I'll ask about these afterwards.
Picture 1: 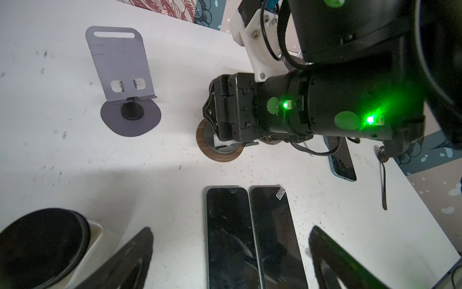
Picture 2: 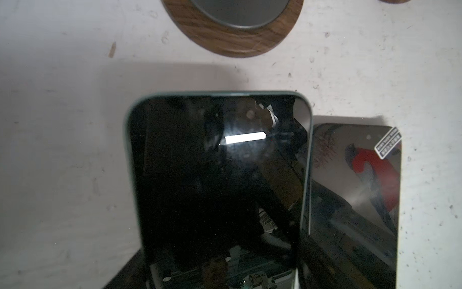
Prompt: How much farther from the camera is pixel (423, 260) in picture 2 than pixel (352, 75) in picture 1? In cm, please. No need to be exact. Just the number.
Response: 4

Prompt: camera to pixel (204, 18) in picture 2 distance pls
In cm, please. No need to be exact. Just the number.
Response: 9

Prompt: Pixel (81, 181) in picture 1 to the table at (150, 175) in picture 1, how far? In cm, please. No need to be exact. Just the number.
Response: 8

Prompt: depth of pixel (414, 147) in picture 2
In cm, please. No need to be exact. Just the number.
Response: 14

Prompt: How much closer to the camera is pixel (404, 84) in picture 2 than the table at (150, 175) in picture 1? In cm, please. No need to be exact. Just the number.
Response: 10

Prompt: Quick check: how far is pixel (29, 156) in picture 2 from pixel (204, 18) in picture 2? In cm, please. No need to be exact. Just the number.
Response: 11

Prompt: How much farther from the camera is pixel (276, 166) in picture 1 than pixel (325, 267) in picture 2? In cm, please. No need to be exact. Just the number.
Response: 26

